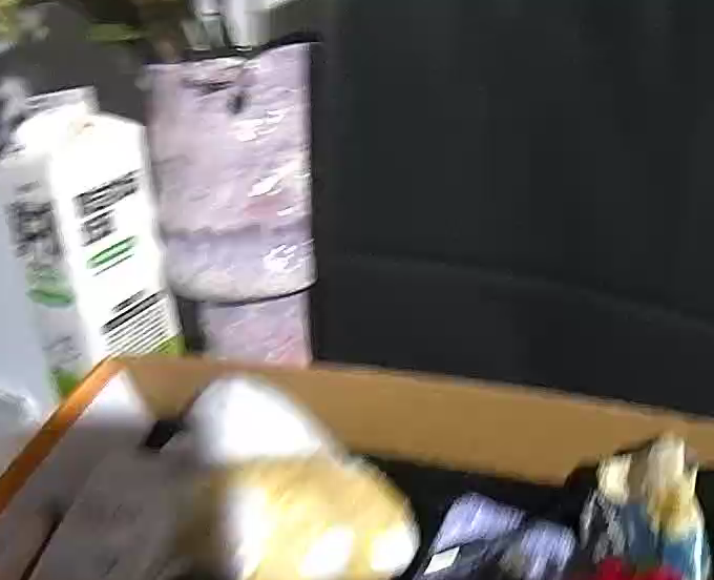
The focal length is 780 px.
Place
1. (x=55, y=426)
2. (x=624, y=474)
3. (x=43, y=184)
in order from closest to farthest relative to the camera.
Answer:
(x=624, y=474) → (x=55, y=426) → (x=43, y=184)

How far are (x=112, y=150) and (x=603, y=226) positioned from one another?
0.969 feet

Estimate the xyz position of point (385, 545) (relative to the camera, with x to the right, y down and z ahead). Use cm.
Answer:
(0.9, 9.1, 27.2)

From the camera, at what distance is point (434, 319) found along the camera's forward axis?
40.3cm

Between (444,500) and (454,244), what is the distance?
129mm

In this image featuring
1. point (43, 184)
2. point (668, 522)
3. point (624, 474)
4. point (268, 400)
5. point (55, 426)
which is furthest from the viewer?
point (43, 184)

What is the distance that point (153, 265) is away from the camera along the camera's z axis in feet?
1.66

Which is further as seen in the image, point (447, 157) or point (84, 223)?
point (84, 223)

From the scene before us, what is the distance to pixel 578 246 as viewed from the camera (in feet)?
1.13

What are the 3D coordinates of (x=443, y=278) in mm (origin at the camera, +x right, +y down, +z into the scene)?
(43, -6, 392)

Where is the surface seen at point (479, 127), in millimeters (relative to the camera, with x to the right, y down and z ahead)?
(53, -76, 357)

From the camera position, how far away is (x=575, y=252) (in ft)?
1.14

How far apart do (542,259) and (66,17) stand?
1.648 ft

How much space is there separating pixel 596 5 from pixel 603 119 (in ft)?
0.17

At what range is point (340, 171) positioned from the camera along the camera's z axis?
1.323 ft

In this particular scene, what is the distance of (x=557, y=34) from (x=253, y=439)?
212mm

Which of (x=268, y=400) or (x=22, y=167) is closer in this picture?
(x=268, y=400)

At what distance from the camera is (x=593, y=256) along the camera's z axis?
34.3cm

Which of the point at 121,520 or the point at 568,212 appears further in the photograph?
the point at 568,212

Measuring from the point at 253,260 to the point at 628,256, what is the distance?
213mm

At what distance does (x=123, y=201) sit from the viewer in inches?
18.82

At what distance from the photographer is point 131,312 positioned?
1.629ft

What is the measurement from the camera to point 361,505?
266 mm
